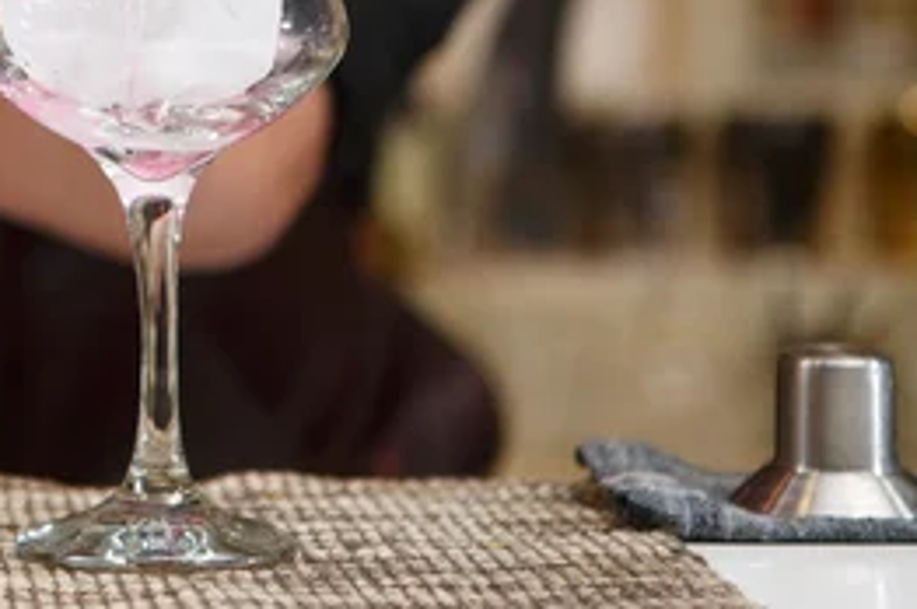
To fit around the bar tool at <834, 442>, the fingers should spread 4.8cm.
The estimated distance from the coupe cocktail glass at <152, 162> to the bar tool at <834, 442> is 21.6cm.
